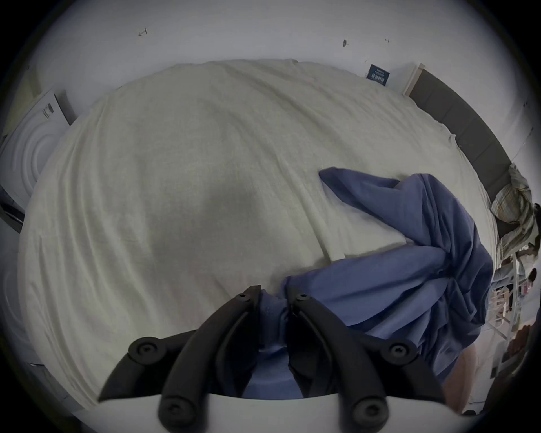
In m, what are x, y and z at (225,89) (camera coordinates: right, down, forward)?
(-0.092, -0.256, 0.248)

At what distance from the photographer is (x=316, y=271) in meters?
0.120

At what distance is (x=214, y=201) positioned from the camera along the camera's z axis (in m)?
0.140

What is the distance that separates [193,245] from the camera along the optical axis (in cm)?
12.2

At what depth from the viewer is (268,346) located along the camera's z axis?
0.080 m

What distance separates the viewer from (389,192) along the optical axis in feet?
0.473

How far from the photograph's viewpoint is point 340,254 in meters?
0.134

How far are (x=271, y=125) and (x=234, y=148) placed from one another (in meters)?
0.068

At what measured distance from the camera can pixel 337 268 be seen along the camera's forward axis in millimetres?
121

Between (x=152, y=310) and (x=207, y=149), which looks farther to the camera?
(x=207, y=149)

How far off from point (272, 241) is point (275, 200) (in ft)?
0.128

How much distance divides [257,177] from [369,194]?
116 millimetres

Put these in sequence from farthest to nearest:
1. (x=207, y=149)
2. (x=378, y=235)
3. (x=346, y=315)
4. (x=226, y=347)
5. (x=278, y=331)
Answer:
1. (x=207, y=149)
2. (x=378, y=235)
3. (x=346, y=315)
4. (x=278, y=331)
5. (x=226, y=347)

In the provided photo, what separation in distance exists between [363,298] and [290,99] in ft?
1.040

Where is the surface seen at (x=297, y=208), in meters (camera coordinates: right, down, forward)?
(0.024, -0.008, 0.147)

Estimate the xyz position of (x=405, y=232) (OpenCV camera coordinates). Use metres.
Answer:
(0.161, 0.019, 0.148)

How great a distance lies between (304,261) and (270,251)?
29 millimetres

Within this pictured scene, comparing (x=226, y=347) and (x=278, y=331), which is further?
(x=278, y=331)

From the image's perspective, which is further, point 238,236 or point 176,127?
point 176,127

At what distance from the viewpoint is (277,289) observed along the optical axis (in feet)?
0.383

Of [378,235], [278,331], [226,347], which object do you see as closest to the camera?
[226,347]

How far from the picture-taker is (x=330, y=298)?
111 mm

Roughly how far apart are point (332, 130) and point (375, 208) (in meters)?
0.140
